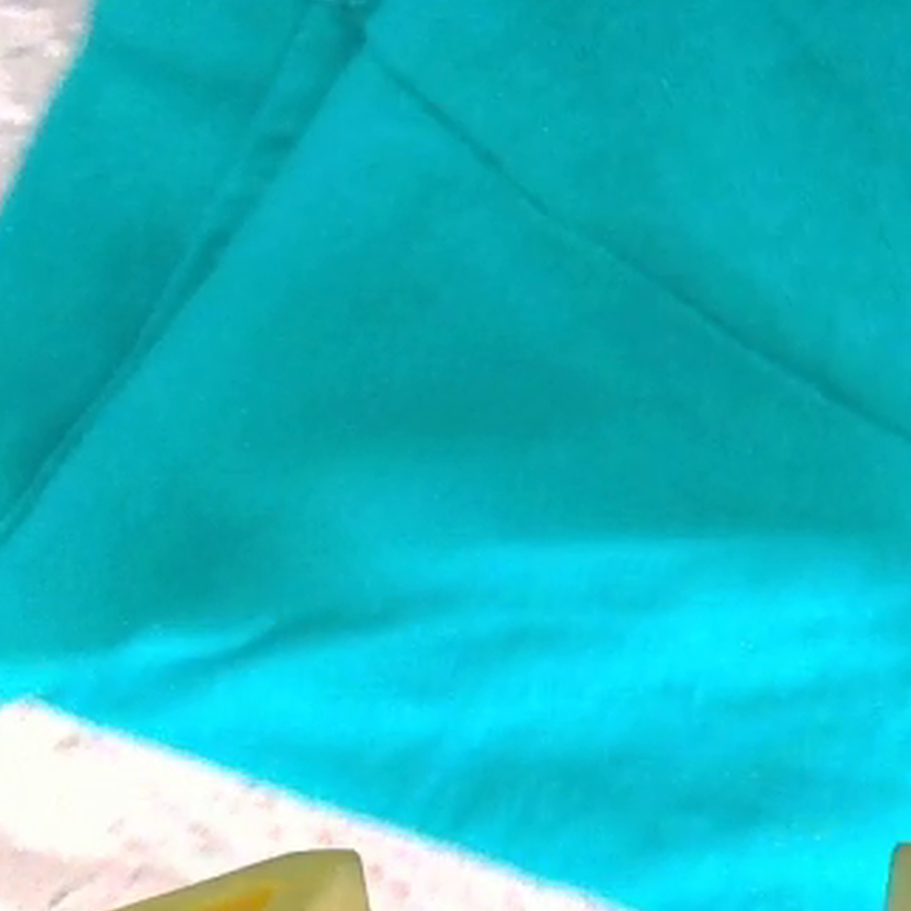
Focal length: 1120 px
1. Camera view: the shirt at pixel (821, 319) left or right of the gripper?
Right
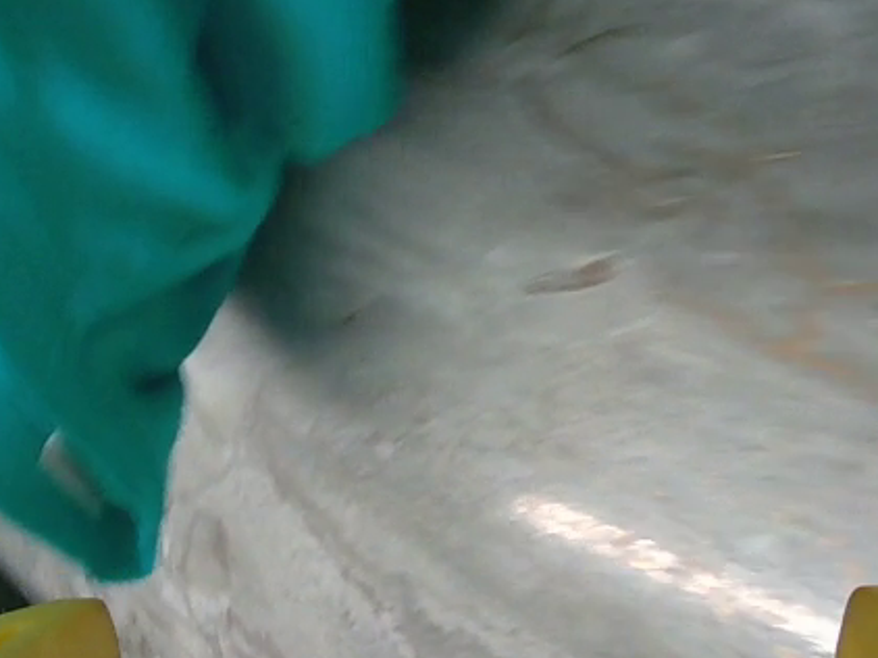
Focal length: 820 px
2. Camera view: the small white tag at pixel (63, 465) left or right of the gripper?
Left
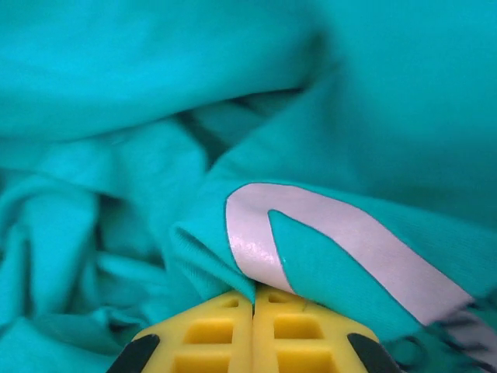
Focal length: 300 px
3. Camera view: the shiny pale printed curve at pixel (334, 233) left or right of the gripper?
Right
